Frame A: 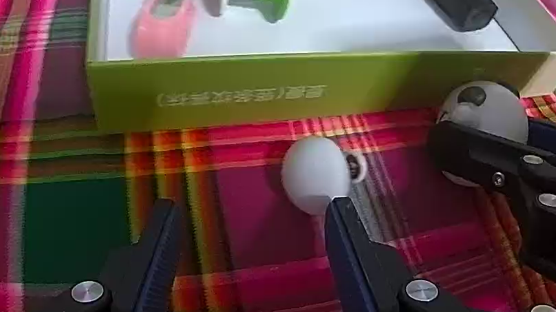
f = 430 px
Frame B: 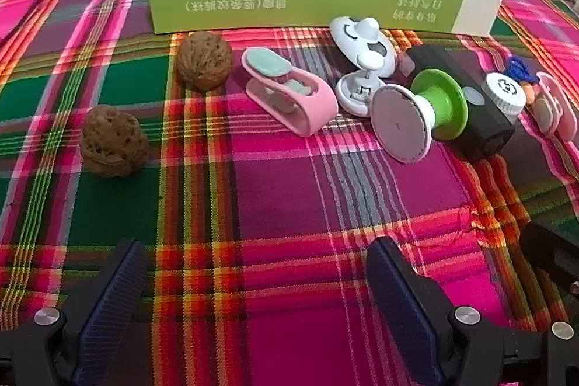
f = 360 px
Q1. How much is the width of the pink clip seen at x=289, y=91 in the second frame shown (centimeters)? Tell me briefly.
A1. About 2.5cm.

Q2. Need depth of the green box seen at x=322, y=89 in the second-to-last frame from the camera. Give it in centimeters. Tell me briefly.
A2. About 15.3cm.

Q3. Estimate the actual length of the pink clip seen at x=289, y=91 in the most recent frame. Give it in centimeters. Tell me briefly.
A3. Maybe 4.9cm.

